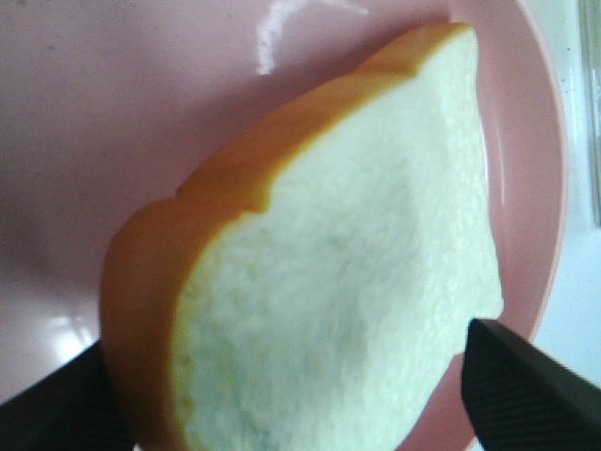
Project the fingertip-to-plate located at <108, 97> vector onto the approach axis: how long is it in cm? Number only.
2.8
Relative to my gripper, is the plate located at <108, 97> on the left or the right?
left
